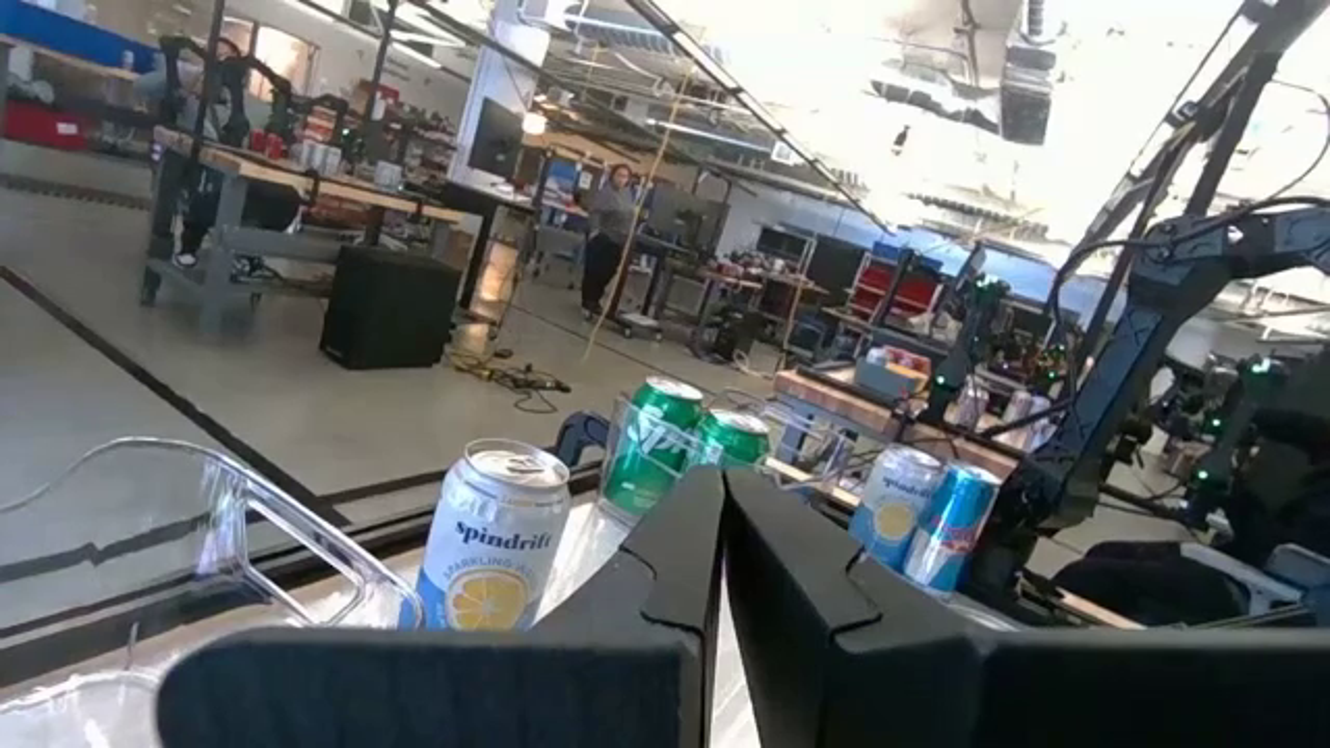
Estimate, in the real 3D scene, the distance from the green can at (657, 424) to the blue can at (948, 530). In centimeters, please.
About 29.5 centimeters.
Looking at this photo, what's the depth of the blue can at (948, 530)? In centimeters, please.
About 63.1 centimeters.
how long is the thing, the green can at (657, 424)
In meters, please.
About 0.124 meters.
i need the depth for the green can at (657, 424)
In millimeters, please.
About 586 millimeters.
